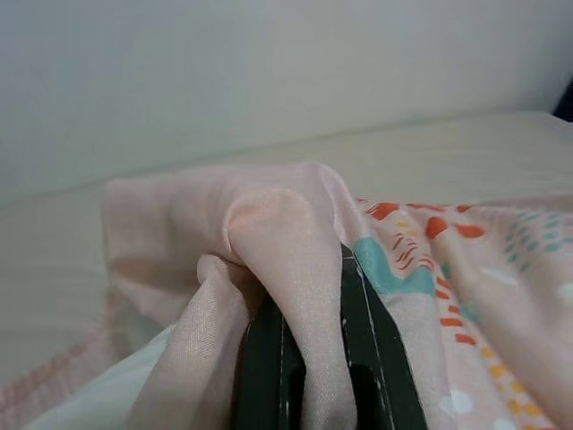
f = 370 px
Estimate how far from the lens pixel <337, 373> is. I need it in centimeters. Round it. 6 centimeters
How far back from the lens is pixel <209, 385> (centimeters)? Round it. 7 centimeters
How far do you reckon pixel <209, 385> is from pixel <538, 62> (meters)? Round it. 1.13 meters
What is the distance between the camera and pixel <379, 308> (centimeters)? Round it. 7 centimeters
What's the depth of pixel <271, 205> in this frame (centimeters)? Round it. 9 centimeters
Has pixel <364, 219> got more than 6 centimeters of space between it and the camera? yes
